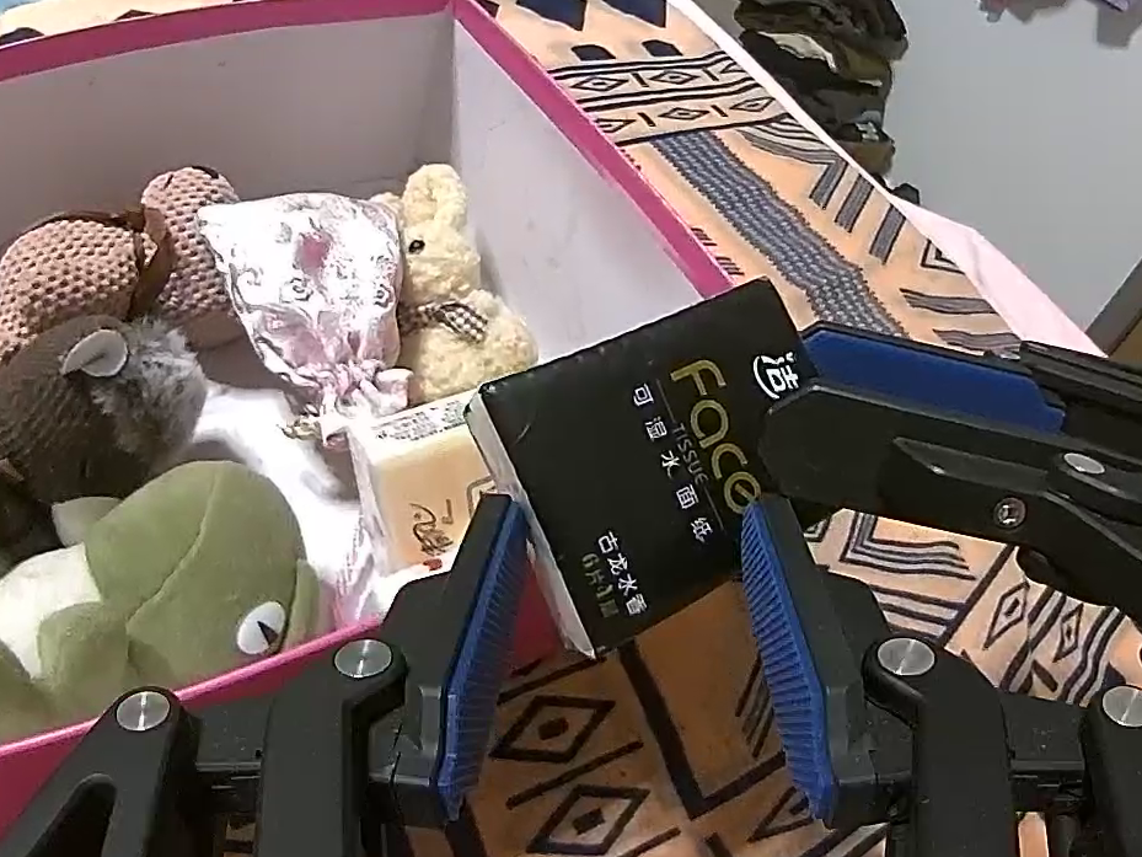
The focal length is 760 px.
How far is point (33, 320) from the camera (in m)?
0.180
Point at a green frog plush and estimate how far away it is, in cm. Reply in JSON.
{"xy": [144, 589], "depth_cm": 14.8}
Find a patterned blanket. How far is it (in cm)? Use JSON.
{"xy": [636, 786], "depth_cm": 20.8}
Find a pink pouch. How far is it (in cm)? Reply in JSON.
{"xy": [328, 269], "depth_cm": 23.6}
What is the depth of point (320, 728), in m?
0.065
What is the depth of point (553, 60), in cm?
49.2
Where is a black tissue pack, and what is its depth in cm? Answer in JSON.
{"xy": [648, 478], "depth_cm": 12.4}
